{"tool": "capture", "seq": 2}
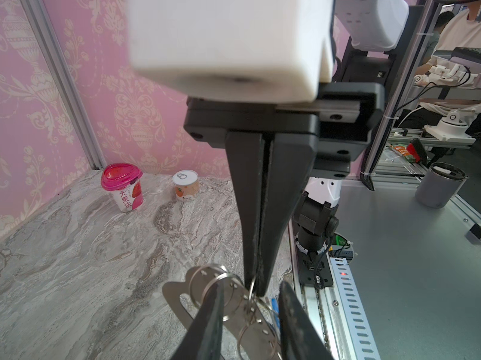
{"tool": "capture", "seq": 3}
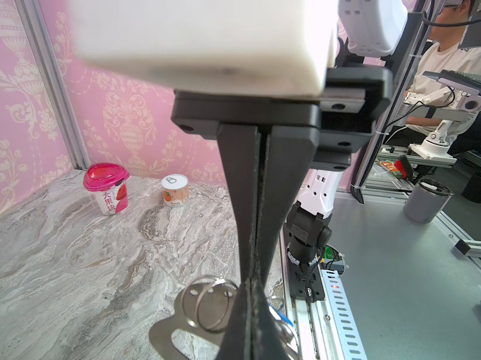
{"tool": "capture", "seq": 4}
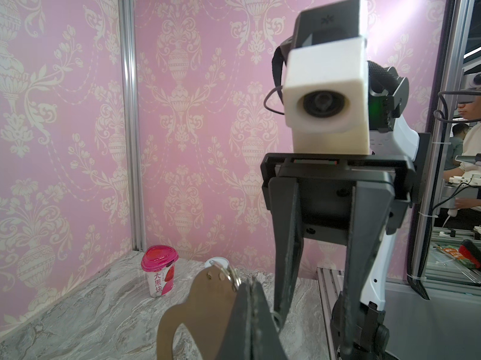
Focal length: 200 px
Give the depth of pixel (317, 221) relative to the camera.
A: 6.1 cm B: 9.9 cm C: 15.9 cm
C: 15.9 cm
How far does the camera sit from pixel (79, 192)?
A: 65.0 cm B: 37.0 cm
A: 65.0 cm
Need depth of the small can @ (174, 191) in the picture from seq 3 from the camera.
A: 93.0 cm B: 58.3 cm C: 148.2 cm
B: 58.3 cm
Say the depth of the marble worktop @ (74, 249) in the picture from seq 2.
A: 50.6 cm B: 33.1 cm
A: 50.6 cm
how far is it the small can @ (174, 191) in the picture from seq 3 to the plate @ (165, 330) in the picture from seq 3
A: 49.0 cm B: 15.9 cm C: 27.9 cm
A: 49.0 cm
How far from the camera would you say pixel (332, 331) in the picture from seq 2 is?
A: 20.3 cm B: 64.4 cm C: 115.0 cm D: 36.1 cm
D: 36.1 cm
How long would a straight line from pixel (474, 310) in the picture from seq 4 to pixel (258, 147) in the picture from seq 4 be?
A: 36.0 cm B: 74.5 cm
B: 74.5 cm
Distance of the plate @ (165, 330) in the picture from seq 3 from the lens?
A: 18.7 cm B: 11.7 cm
B: 11.7 cm
